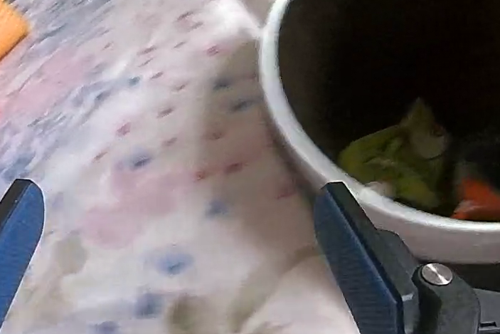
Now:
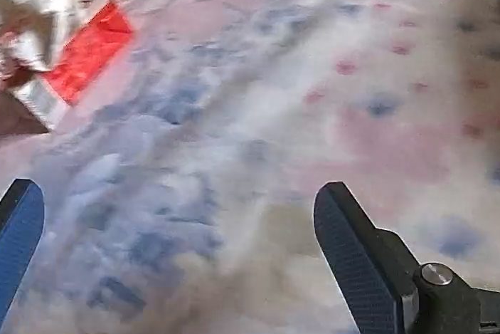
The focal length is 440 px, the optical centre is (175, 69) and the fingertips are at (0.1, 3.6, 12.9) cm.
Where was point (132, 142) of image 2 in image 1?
out of view
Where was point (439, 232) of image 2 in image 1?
[161, 257]
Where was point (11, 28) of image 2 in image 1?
out of view
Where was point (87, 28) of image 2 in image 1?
out of view
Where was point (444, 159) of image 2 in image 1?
[175, 200]
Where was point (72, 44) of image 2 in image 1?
out of view
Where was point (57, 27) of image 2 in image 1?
out of view
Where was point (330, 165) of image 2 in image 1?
[100, 208]
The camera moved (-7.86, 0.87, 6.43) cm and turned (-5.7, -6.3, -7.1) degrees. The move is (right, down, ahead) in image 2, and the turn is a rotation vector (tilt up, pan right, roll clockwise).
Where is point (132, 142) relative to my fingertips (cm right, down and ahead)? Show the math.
Match in image 1: out of view, so can't triangulate
Depth by eye ≈ 20.6 cm
Right of the camera = (x - centre x) · depth / focal length = (132 - 175) · 20.6 / 440 = -2.0 cm
Down from the camera = (y - centre y) · depth / focal length = (142 - 69) · 20.6 / 440 = 3.4 cm
Offset = (right, down, depth) - fingertips = (-2.0, 3.4, 20.6) - (0.1, 3.6, 12.9) = (-2.1, -0.2, 7.7) cm
Between the fingers? no
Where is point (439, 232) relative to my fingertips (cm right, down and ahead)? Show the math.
Match in image 1: (161, 257)
Lens distortion: too large to triangulate
Depth by eye ≈ 11.4 cm
Right of the camera ≈ 8.4 cm
Down from the camera ≈ 5.2 cm
Offset = (right, down, depth) - fingertips = (8.4, 5.2, 11.4) - (0.1, 3.6, 12.9) = (8.3, 1.6, -1.5) cm
Between the fingers? no
